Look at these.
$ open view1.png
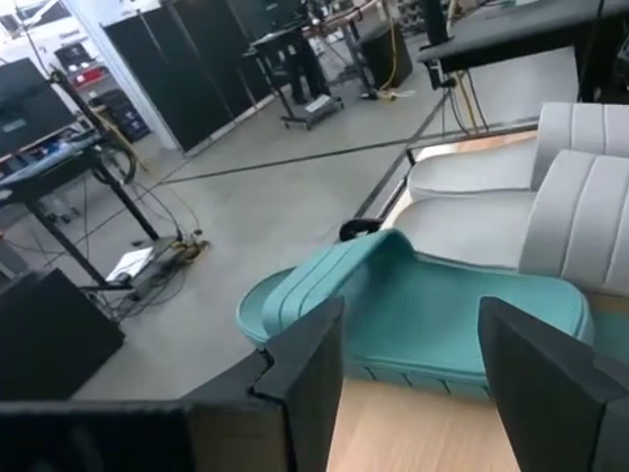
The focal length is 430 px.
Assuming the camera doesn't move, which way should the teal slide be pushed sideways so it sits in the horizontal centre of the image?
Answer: left
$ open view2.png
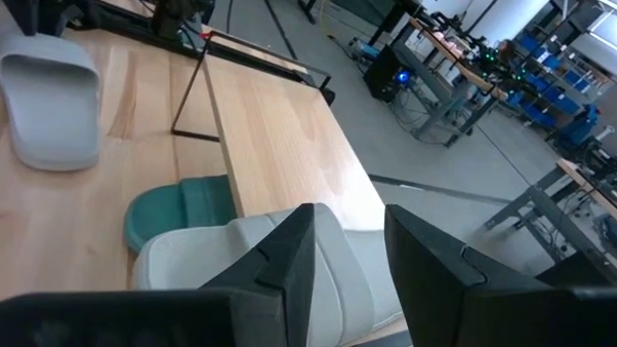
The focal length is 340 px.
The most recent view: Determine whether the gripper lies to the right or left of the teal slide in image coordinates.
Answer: right
